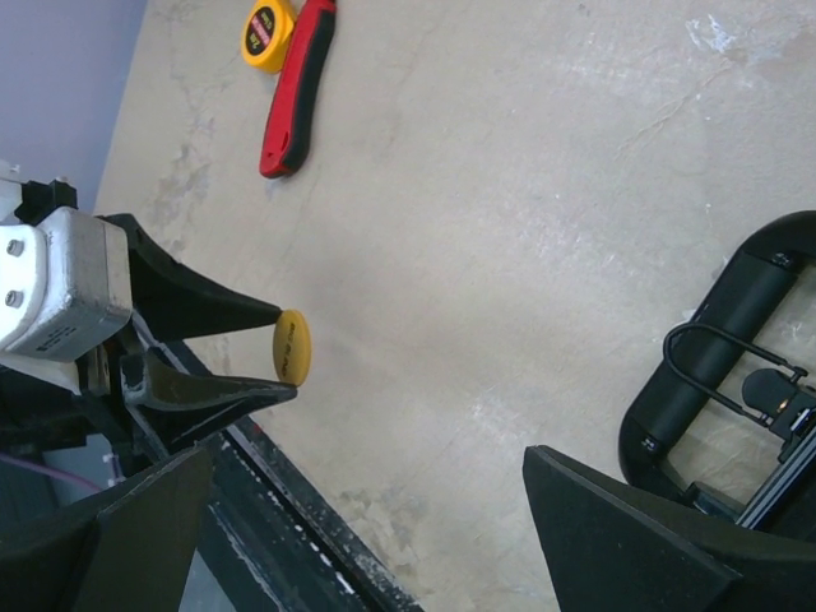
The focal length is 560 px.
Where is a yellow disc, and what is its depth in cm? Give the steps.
Location: (292, 351)
Opposite edges: (291, 310), (291, 384)
Apparent span = 384 - 310 = 74 px
True span ≈ 4.4 cm
Depth = focal length × true span / apparent span = 560 × 4.4 / 74 = 33.3 cm
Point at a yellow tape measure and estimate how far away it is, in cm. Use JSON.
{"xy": [265, 58], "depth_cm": 45.2}
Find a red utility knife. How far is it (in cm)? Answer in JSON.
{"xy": [284, 149], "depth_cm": 42.9}
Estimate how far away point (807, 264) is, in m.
0.217
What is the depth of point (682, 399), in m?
0.241
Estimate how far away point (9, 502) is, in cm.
62.3
